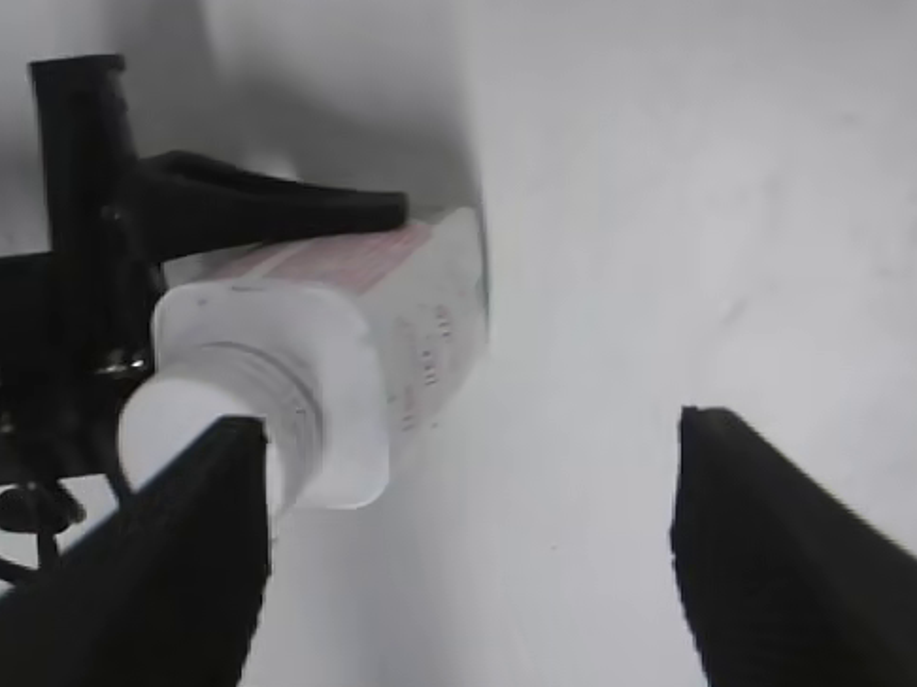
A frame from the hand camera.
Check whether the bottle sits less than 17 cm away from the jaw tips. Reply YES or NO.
YES.
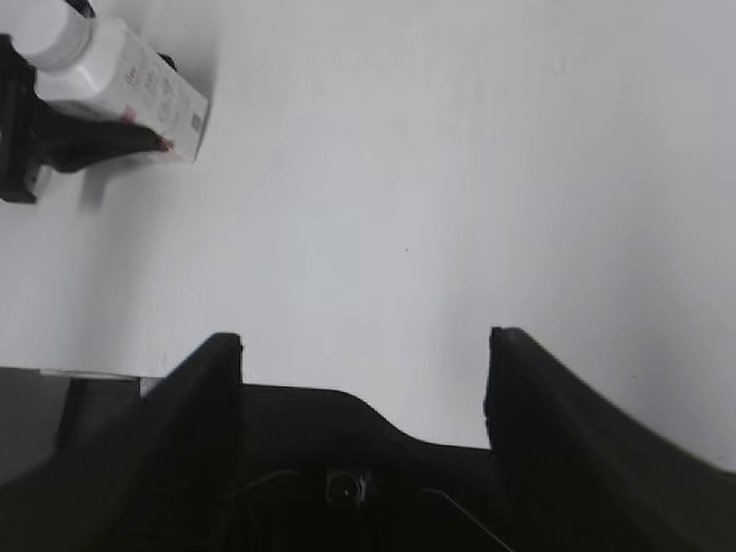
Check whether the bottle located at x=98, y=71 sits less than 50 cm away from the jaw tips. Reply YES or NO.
YES.
